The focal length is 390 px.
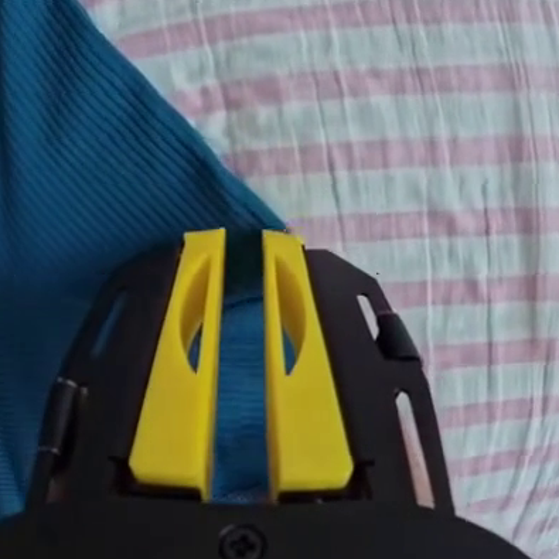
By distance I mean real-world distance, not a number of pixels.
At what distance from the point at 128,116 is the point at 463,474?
0.29m

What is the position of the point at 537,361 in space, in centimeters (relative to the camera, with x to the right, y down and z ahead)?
(15.2, 5.1, 20.5)

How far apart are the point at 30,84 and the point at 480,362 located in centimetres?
30.3

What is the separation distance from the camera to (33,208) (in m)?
0.20

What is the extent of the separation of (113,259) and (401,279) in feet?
0.51

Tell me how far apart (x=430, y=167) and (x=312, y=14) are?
0.323 feet

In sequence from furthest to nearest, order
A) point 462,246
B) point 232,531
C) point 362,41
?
point 462,246, point 362,41, point 232,531

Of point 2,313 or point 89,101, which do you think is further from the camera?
point 2,313

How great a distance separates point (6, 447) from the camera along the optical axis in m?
0.24

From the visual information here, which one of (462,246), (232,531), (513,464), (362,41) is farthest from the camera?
(513,464)

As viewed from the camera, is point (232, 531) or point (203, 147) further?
point (203, 147)

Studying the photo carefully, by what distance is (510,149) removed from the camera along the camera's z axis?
0.18 metres

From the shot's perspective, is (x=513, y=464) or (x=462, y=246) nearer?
(x=462, y=246)

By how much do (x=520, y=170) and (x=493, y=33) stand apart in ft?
0.24

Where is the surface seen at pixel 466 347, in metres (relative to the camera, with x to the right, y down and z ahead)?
(0.105, 0.039, 0.209)

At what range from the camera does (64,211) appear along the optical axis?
19.6 cm

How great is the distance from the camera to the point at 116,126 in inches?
7.22

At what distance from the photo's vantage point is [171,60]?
181mm

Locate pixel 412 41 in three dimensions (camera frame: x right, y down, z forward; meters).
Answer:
(0.069, -0.117, 0.170)

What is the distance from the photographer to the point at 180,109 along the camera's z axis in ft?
0.62

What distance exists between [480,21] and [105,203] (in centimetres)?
22.2

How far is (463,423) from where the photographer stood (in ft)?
0.71

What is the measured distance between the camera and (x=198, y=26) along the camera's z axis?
17.5 cm
